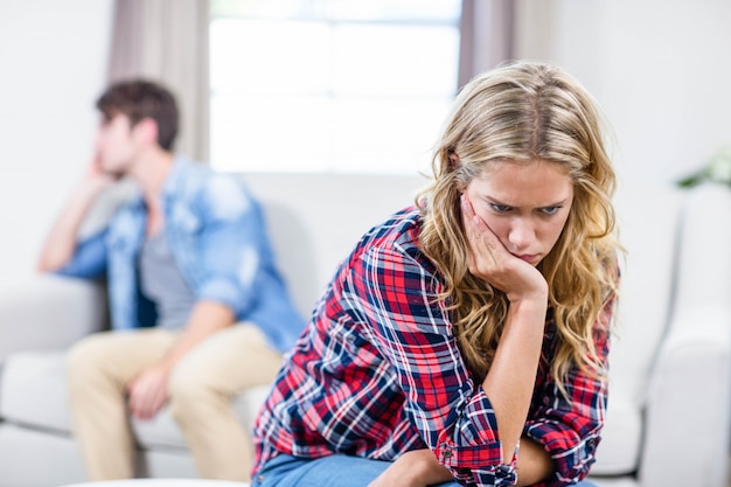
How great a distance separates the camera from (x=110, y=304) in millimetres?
2451

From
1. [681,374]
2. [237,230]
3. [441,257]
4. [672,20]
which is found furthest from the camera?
[672,20]

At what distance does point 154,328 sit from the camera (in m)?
2.36

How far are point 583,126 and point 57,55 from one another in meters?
3.26

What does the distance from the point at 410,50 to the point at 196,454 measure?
2.80m

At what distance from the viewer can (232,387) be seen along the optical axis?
1.94m

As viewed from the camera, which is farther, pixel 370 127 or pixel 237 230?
pixel 370 127

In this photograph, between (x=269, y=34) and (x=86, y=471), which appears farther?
(x=269, y=34)

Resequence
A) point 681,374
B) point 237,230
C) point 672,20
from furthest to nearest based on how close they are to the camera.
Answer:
point 672,20 → point 237,230 → point 681,374

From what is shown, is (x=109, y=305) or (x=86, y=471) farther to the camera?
(x=109, y=305)

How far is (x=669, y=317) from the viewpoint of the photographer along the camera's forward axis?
7.15 ft

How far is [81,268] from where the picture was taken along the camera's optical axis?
93.9 inches

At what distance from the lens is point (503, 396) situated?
1.04 meters

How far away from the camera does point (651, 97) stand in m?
3.83

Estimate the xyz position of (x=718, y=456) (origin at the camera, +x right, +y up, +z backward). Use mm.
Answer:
(717, -431, -1866)

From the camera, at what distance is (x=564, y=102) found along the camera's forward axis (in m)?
1.01

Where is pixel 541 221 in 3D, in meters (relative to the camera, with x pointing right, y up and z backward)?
(0.20, 0.02, -1.02)

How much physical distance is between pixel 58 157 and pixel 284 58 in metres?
1.09

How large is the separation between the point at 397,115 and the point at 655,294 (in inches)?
92.8

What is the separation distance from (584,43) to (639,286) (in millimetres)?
1981

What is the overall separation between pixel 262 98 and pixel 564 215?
3.29 m

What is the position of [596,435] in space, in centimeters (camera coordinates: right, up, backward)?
(30, -25, -118)

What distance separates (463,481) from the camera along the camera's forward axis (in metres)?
1.08
